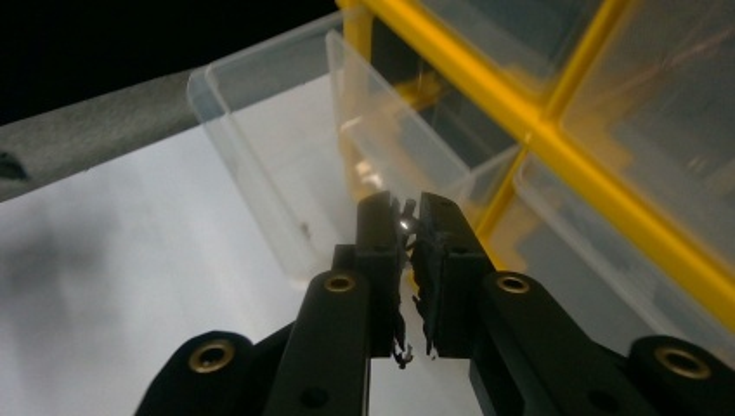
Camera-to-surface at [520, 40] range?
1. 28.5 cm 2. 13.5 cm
2
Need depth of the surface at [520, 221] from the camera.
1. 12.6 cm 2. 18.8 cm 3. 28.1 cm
2
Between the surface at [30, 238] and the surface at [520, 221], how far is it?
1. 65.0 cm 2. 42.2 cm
2
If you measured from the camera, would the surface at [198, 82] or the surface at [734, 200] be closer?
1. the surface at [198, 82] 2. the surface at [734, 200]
2
